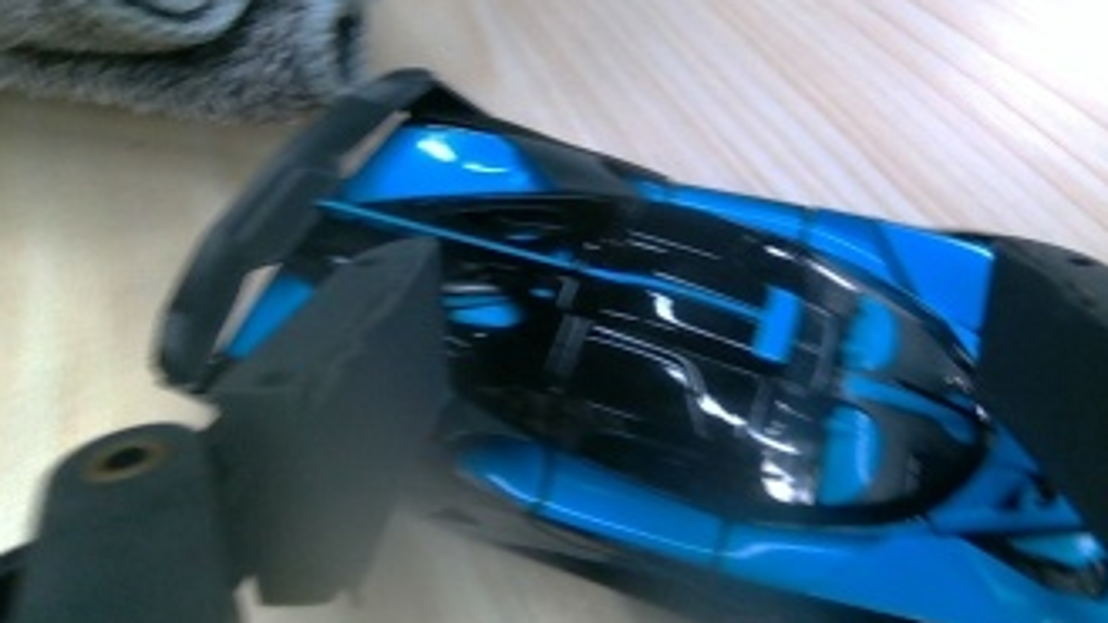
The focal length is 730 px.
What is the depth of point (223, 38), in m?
0.147
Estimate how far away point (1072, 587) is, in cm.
7.6
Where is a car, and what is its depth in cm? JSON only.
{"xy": [705, 415], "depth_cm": 8.5}
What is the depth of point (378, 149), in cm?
12.8
